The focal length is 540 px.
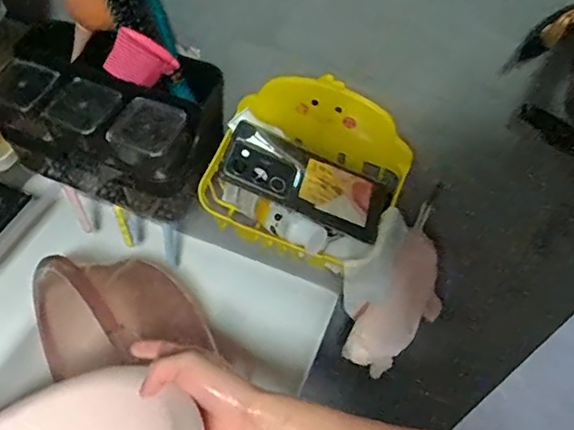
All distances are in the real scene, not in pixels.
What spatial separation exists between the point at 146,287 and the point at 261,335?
17.6 cm

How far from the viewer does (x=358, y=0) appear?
0.482 m

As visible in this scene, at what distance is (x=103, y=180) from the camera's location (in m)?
0.556

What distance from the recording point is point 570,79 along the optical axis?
417 mm

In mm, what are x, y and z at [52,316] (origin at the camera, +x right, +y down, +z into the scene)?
(-329, 142, 743)

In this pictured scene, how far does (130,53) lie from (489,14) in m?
0.297

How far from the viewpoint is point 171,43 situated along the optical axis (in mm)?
519

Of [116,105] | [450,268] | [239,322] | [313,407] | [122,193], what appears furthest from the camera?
[239,322]

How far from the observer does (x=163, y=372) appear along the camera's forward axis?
423 millimetres

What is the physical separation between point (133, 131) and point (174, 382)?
228 mm

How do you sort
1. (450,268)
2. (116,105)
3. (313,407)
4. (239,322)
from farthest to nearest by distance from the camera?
(239,322) → (450,268) → (116,105) → (313,407)

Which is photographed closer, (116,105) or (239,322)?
(116,105)

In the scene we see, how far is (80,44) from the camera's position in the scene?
1.803 ft

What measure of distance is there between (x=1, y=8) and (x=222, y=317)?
46.6cm

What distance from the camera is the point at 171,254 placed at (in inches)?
29.76

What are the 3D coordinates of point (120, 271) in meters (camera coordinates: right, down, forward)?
(-0.211, 0.072, 0.674)

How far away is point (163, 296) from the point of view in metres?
0.686

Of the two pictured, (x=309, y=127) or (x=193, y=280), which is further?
(x=193, y=280)

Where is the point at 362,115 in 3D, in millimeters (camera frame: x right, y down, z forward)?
(72, -95, 525)

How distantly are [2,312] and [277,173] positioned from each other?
0.510 m

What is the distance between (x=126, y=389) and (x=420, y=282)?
0.367m

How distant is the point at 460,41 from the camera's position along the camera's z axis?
0.472 meters

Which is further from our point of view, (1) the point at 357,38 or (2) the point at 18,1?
(2) the point at 18,1
